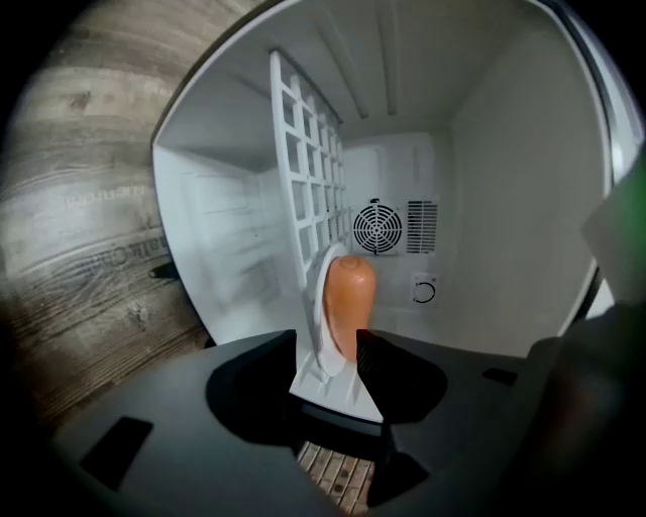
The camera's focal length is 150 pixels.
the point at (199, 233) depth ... 0.208 metres
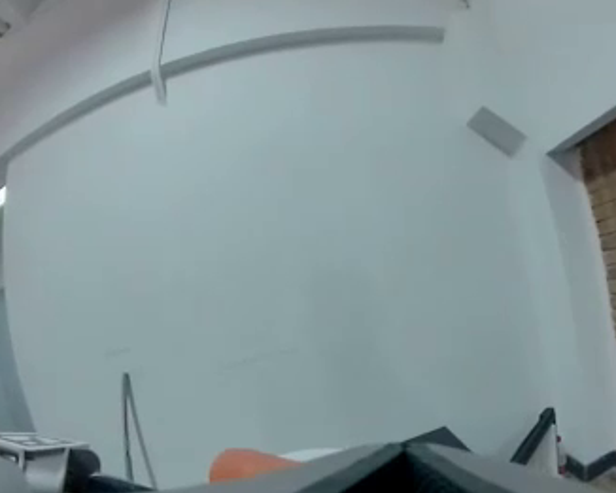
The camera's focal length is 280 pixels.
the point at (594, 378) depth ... 0.635 metres
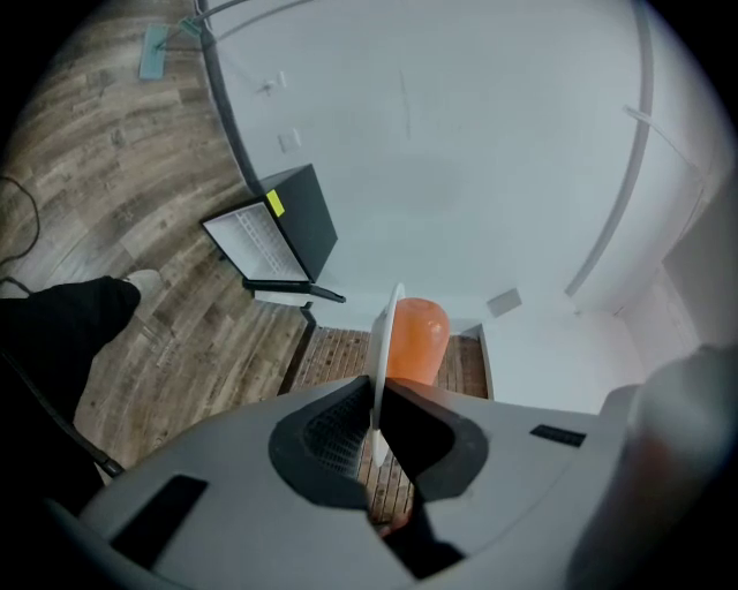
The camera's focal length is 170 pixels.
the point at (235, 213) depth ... 0.510 metres
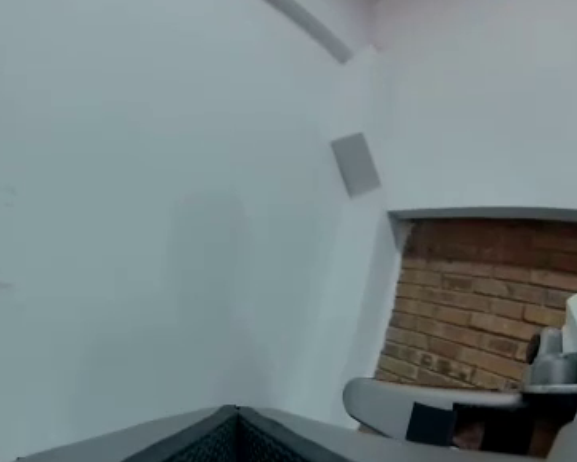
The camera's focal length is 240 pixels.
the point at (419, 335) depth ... 0.837 metres
